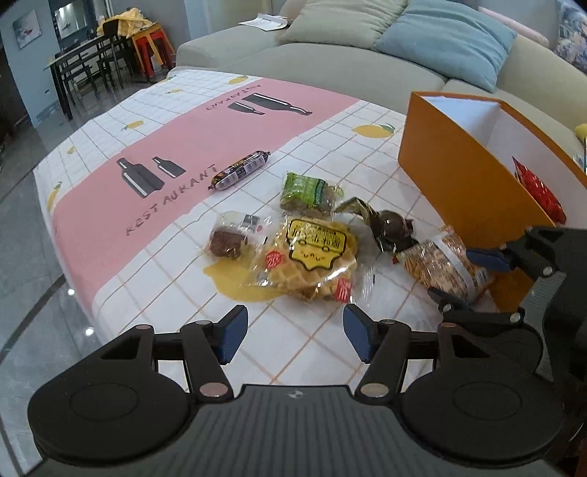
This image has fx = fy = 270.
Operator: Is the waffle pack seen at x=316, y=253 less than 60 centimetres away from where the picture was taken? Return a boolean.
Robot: True
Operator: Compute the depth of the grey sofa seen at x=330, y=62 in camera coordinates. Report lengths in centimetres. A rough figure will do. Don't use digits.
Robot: Seventy-one centimetres.
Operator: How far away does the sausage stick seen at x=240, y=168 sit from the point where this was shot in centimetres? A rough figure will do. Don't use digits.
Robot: Thirty-six centimetres.
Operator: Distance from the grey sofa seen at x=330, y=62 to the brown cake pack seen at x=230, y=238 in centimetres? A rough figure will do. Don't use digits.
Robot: Seventy-three centimetres.
